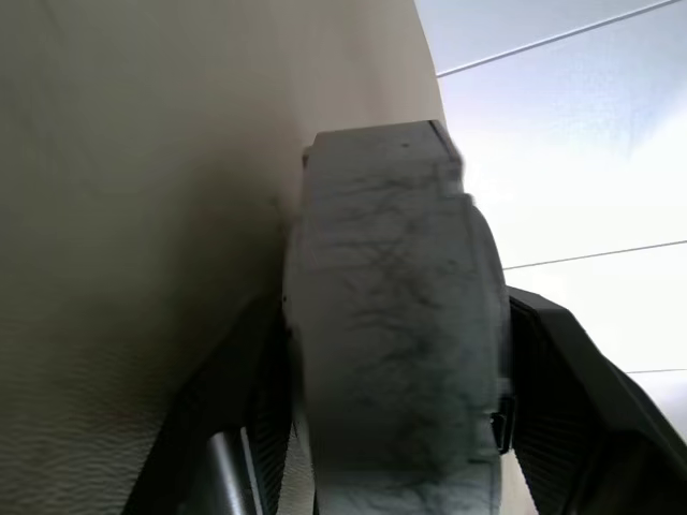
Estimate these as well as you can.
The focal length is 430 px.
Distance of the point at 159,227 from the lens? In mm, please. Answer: 80
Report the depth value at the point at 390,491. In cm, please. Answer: 6.3
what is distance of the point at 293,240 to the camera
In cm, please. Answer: 7.7
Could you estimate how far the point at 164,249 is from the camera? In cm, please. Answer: 8.0
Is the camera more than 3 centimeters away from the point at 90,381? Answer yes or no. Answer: Yes
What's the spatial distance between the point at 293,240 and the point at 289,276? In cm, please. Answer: 0.8
